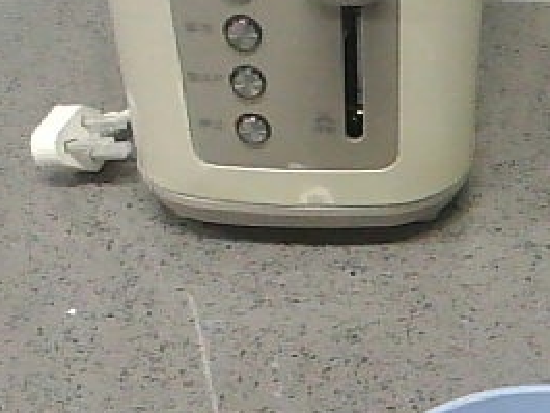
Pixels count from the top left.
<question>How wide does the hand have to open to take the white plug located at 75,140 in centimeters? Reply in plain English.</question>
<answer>Just about 3.5 cm.</answer>
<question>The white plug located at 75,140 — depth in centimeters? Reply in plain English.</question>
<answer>About 47.1 cm.</answer>
